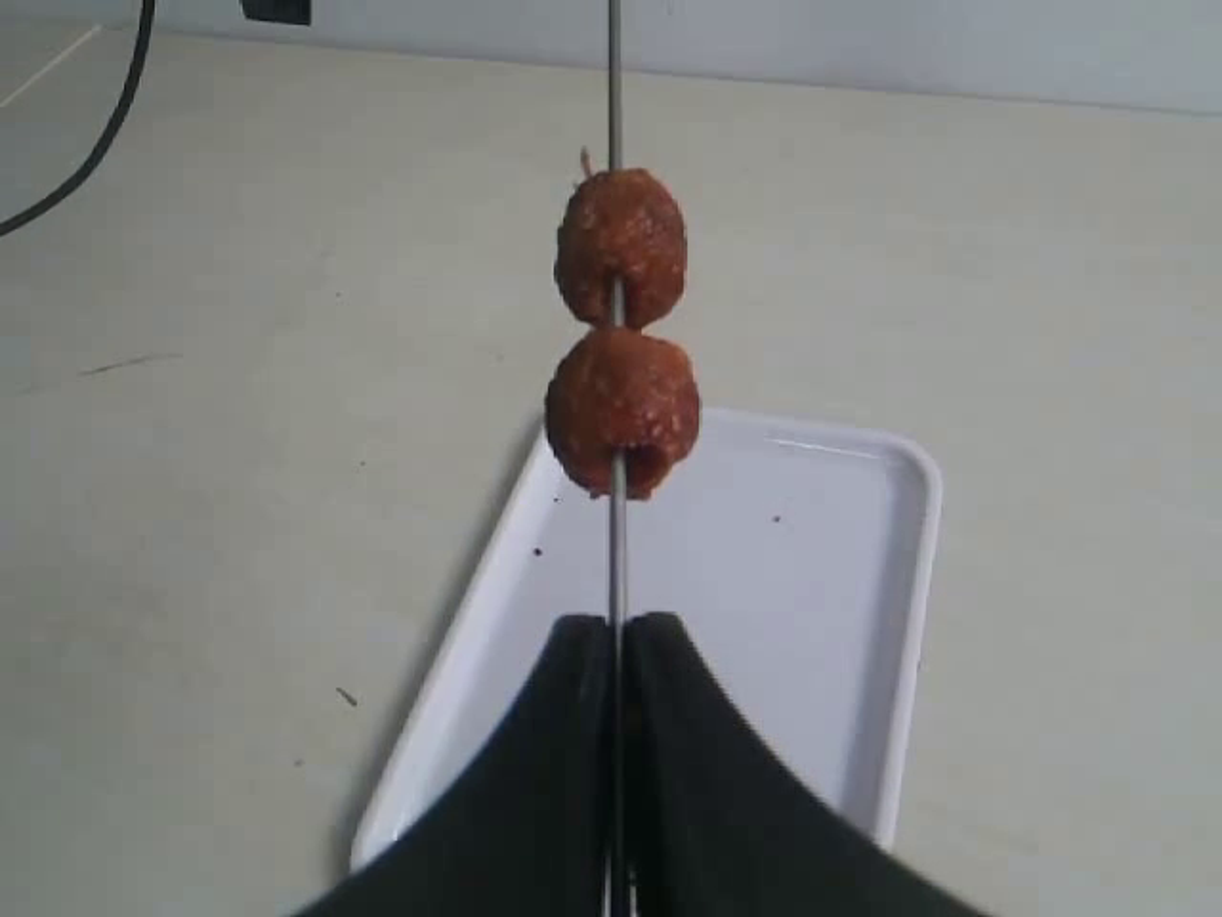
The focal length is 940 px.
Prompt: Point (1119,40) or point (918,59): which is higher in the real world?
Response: point (1119,40)

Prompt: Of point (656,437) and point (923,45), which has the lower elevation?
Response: point (923,45)

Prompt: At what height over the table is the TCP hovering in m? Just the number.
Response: 0.257

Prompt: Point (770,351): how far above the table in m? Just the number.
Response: 0.000

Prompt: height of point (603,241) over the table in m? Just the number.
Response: 0.289

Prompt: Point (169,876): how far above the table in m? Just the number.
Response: 0.000

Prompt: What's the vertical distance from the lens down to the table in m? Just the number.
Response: 0.370

